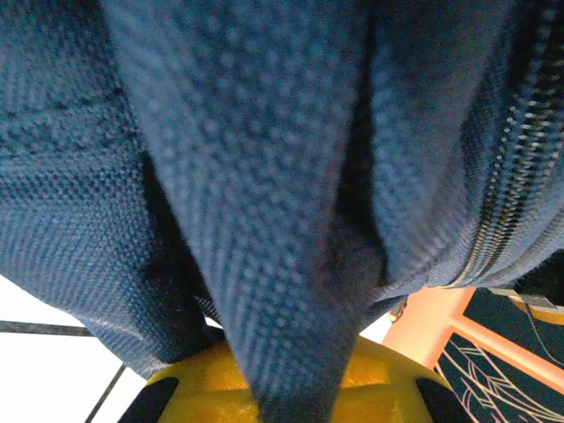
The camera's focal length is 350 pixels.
The depth of the point at (148, 334) is 6.8 cm.
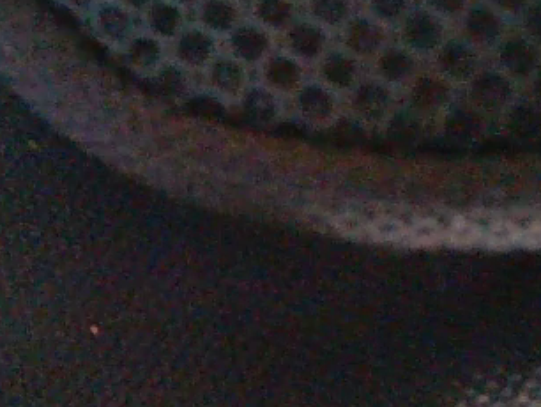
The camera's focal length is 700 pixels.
The depth of the point at (156, 400) is 5.9 cm.
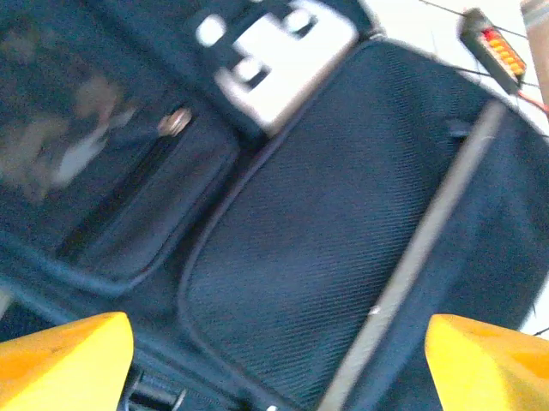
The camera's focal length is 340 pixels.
The depth of the point at (497, 373) is 6.4 cm.
